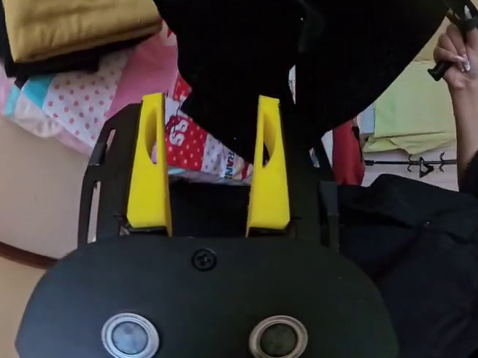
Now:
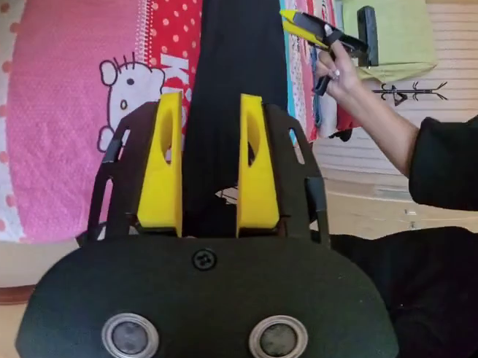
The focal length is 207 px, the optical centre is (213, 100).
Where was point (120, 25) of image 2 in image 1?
[163, 73]
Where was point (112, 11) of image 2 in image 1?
[161, 66]
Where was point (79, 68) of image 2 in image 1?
[141, 87]
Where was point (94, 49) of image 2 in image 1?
[149, 81]
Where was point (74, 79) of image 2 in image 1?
[137, 91]
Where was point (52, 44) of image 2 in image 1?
[131, 74]
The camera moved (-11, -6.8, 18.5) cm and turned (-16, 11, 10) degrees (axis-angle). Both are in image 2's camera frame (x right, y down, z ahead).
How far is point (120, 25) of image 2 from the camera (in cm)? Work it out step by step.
Match in image 1: (163, 73)
Lens distortion: too large to triangulate
Estimated depth ≈ 18.8 cm
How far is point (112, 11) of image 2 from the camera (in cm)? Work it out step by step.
Match in image 1: (161, 66)
Lens distortion: too large to triangulate
Estimated depth ≈ 18.2 cm
